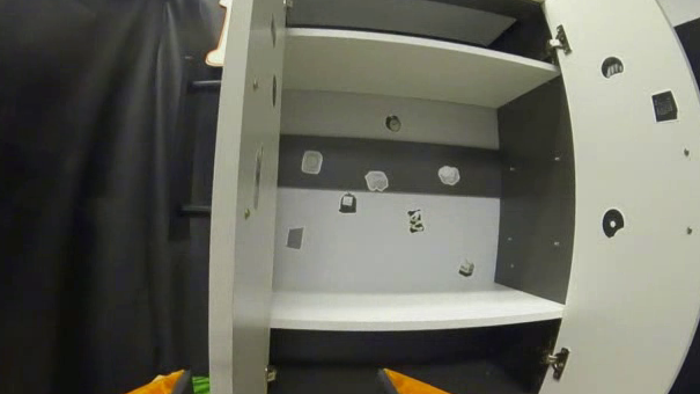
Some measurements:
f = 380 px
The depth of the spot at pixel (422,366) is 69.8 cm.
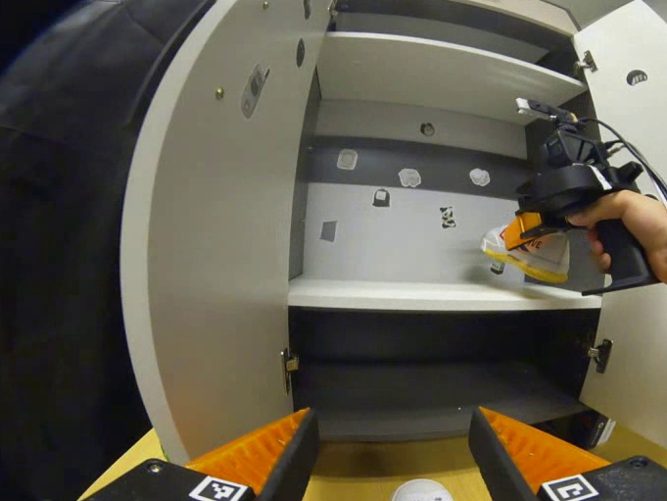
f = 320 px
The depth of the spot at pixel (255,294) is 24.6 cm.
